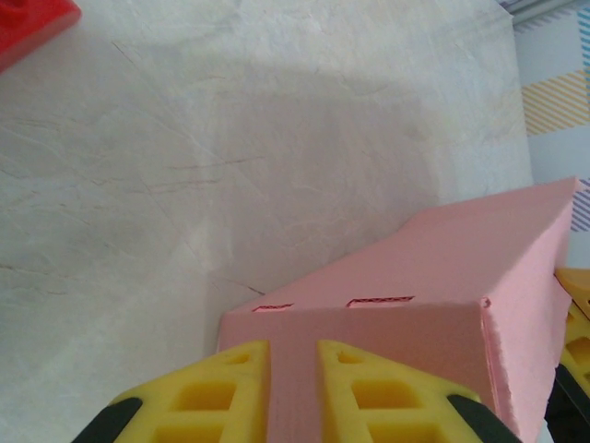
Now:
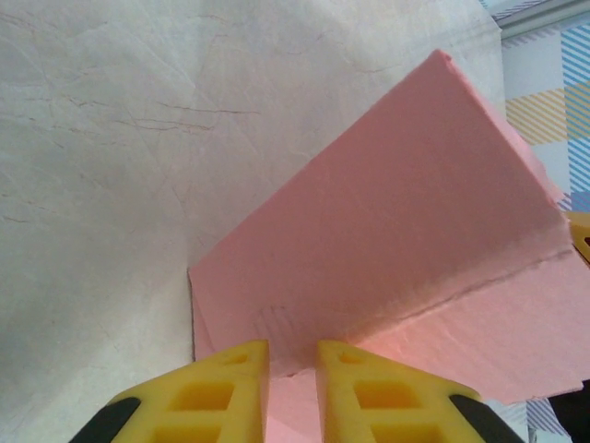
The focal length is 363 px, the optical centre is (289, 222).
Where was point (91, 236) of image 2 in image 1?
[119, 297]
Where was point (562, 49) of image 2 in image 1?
[580, 29]
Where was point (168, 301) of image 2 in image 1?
[190, 343]
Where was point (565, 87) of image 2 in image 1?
[585, 68]
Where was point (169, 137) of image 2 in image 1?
[180, 197]
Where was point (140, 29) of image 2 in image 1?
[147, 105]
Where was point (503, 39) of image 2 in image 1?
[516, 24]
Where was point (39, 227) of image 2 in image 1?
[75, 296]
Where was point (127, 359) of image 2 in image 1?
hidden
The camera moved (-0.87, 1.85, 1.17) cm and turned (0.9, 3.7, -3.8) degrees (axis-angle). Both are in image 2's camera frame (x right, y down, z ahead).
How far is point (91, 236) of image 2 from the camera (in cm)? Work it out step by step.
Match in image 1: (119, 297)
Lens distortion: small
Without the rotation = (119, 297) rotated by (-0.9, -3.7, 3.8) degrees = (84, 293)
Disparity in y = 293 - 236 = 57 px
Pixels from centre = 293 - 222 = 71 px
Depth = (focal length · move down - pixels from centre · move ahead) / disparity = (363 · 1.85 - 71 · 1.17) / 57 = (671.55 - 83.07) / 57 = 588.48 / 57 = 10.3 cm
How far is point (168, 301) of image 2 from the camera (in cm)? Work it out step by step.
Match in image 1: (190, 343)
Lens distortion: small
Without the rotation = (190, 343) rotated by (-0.9, -3.7, 3.8) degrees = (155, 344)
Disparity in y = 344 - 301 = 43 px
Pixels from centre = 344 - 222 = 122 px
Depth = (focal length · move down - pixels from centre · move ahead) / disparity = (363 · 1.85 - 122 · 1.17) / 43 = (671.55 - 142.74) / 43 = 528.81 / 43 = 12.3 cm
